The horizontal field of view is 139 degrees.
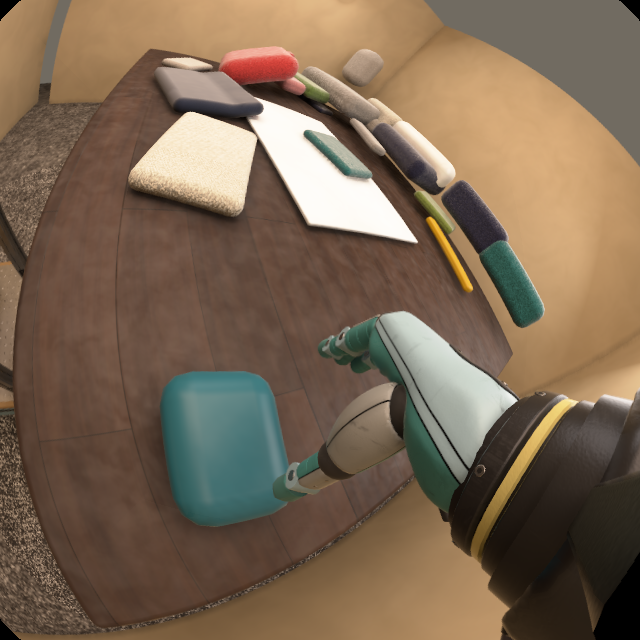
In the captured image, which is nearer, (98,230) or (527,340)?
(98,230)

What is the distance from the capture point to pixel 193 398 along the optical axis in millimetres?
233

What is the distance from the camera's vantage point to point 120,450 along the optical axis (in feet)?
0.709

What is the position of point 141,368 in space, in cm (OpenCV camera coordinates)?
(-22.6, 6.1, 27.8)

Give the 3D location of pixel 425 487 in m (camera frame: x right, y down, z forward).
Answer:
(0.034, 0.055, 0.069)

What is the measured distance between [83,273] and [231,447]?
32.3 centimetres

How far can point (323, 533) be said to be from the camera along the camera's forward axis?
0.296 meters

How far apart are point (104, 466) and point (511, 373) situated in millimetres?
2394

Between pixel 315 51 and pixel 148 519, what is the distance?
129.65 inches

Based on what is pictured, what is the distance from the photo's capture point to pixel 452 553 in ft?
1.723

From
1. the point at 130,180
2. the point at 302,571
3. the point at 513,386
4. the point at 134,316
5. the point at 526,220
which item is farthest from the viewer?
the point at 513,386

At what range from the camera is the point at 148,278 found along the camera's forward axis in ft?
1.100

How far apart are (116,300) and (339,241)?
1.777 feet

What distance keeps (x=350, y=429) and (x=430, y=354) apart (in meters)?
0.043

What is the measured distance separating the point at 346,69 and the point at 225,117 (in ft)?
7.212

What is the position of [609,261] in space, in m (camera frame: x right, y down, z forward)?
(2.082, -0.421, 1.033)

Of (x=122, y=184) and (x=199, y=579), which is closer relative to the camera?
(x=199, y=579)

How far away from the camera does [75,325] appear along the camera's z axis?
0.240m

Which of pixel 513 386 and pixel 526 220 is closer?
pixel 526 220

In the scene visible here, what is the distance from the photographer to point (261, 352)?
39.4cm

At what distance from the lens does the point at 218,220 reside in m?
0.469

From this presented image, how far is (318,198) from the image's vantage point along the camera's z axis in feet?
2.250

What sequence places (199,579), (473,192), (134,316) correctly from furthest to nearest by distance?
(473,192) > (134,316) > (199,579)
